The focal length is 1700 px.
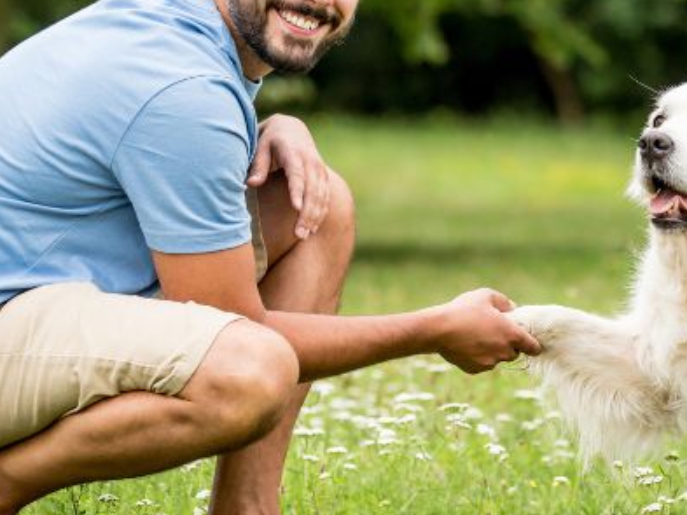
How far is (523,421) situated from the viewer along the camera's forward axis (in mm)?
5933

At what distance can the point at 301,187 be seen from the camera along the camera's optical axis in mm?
4249

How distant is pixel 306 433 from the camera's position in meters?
5.08

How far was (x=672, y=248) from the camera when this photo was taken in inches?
174

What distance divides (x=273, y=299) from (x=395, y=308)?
456cm

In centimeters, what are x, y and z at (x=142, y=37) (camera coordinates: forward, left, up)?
(382, 45, 49)

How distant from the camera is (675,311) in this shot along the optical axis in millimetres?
4442

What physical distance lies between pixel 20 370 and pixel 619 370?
1635 mm

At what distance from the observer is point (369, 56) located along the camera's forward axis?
3346 centimetres

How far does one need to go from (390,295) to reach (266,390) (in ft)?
18.9

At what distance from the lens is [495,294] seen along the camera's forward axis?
4.37 metres

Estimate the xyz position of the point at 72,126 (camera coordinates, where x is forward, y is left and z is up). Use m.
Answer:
(3.79, 0.60, 0.29)

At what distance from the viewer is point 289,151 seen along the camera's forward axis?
4.33 meters

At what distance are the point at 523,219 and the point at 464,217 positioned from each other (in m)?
0.61

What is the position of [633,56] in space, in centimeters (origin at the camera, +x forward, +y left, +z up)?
(3280, -564, 391)

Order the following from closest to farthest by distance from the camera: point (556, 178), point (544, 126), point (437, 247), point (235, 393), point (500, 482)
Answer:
point (235, 393) → point (500, 482) → point (437, 247) → point (556, 178) → point (544, 126)

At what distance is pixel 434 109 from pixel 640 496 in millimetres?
29701

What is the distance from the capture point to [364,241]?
1439 cm

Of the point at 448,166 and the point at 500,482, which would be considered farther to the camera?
the point at 448,166

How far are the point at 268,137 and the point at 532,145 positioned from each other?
24.0 meters

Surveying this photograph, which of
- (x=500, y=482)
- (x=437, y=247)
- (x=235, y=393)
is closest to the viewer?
(x=235, y=393)

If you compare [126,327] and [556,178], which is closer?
[126,327]

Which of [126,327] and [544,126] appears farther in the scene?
[544,126]
